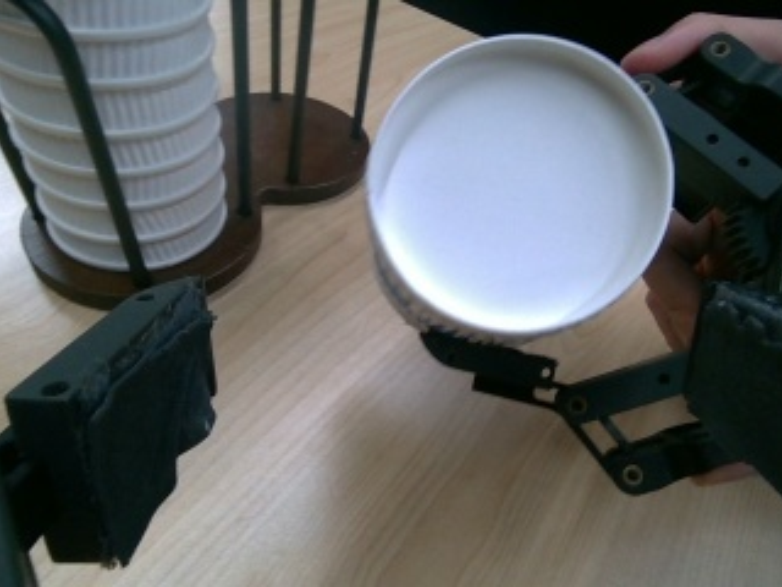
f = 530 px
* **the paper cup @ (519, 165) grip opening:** 57 mm
